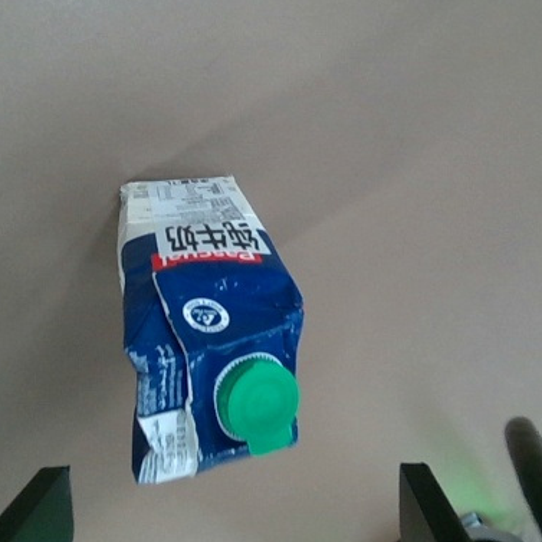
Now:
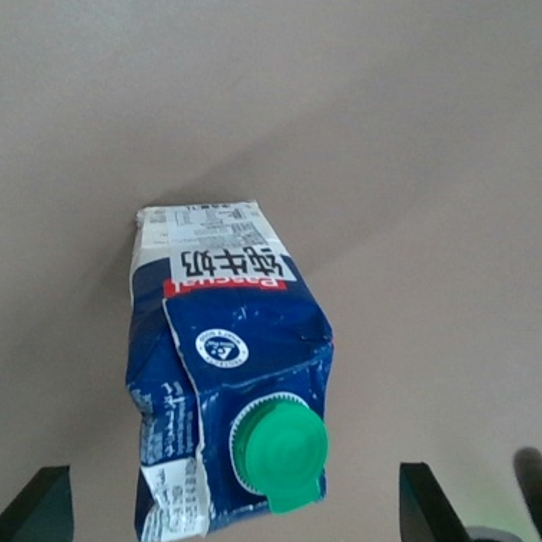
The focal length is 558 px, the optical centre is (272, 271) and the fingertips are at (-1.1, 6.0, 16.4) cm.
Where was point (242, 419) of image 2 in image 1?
[224, 376]
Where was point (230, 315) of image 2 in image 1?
[213, 286]
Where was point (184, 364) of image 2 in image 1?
[174, 329]
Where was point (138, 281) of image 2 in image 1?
[127, 254]
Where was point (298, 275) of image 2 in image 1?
[272, 248]
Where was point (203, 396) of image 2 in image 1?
[191, 356]
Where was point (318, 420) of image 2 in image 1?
[290, 376]
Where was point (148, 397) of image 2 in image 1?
[144, 358]
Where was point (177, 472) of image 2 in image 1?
[169, 422]
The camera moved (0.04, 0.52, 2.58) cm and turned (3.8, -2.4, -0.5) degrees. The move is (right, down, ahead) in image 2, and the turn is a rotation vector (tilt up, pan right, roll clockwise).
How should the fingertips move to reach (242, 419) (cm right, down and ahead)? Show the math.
Same point in image 1: (224, 376)
Lens distortion: small
Without the rotation = (224, 376) rotated by (-3.8, 2.4, 0.5) degrees = (246, 414)
Parallax in y = 414 - 419 = -5 px, too small to triangulate
Depth by eye ~ 17.8 cm
Right of the camera = (x - centre x) * depth / focal length = (242 - 272) * 17.8 / 558 = -1.0 cm
Down from the camera = (y - centre y) * depth / focal length = (419 - 271) * 17.8 / 558 = 4.7 cm
Offset = (right, down, depth) - fingertips = (-1.0, 4.7, 17.8) - (-1.1, 6.0, 16.4) = (0.1, -1.3, 1.4) cm
Between the fingers? no
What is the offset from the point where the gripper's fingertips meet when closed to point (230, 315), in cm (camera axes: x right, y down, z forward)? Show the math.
Same point in image 1: (213, 286)
Lens distortion: small
Without the rotation = (213, 286) rotated by (-3.8, 2.4, 0.5) degrees = (236, 323)
Parallax in y = 323 - 315 = 8 px, too small to triangulate
Depth by eye ~ 20.1 cm
Right of the camera = (x - centre x) * depth / focal length = (230 - 272) * 20.1 / 558 = -1.5 cm
Down from the camera = (y - centre y) * depth / focal length = (315 - 271) * 20.1 / 558 = 1.6 cm
Offset = (right, down, depth) - fingertips = (-1.5, 1.6, 20.1) - (-1.1, 6.0, 16.4) = (-0.4, -4.4, 3.7) cm
Between the fingers? no
